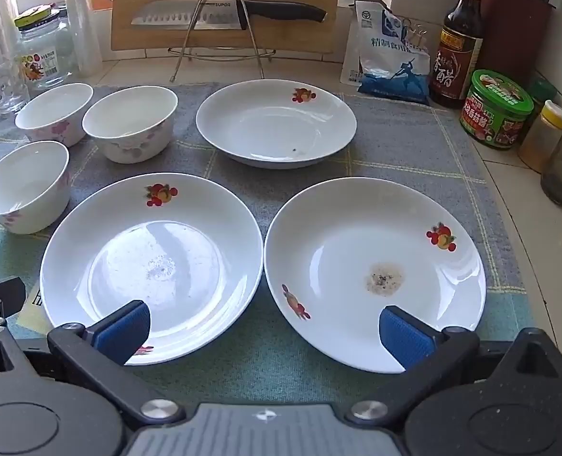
Q1. More than 30 centimetres between the camera and the spot at (484, 49)? Return a boolean.
A1. true

Q2. How far off is the spot at (512, 138) from whoever took this picture?
A2. 42.8 centimetres

Q3. camera to the spot at (193, 81) distance pls
A3. 51.1 centimetres

Q4. Is the spot at (25, 348) out past 3 centimetres from the camera? Return a boolean.
A4. true

Q5. The spot at (469, 218): less than 70 centimetres from camera? Return a boolean.
A5. true

Q6. What's the distance to the spot at (523, 51) from the camera position?
A6. 41.8 centimetres

